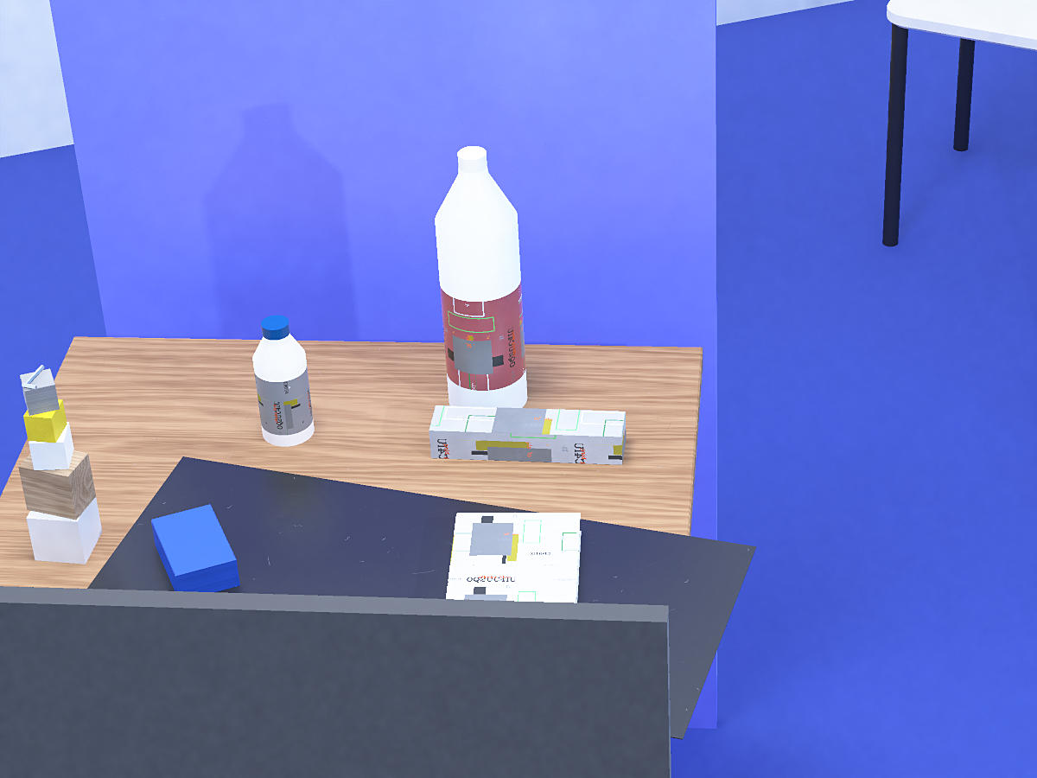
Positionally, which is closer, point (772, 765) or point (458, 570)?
point (458, 570)

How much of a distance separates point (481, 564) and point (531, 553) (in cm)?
5.2

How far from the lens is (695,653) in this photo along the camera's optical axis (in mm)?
2320

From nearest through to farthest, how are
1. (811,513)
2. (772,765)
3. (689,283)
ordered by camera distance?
1. (689,283)
2. (772,765)
3. (811,513)

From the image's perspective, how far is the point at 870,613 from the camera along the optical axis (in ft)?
11.380

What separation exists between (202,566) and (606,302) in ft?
2.342

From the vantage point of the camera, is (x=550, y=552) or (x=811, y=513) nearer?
(x=550, y=552)

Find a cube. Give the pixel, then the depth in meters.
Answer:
[53,452], 2.417 meters

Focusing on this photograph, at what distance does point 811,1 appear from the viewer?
5.106m

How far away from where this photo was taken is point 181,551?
2.434 meters

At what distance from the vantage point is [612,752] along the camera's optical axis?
191.8cm

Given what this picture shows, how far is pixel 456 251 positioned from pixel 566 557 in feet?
1.175

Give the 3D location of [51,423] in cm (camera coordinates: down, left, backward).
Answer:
(3.4, 46.4, -239.4)

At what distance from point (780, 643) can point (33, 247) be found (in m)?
1.738

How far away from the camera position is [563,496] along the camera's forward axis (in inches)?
99.92

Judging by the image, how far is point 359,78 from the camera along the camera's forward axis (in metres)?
2.775

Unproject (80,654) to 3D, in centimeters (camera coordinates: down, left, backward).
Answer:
(21.1, 34.8, -191.7)

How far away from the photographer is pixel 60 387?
9.035 feet
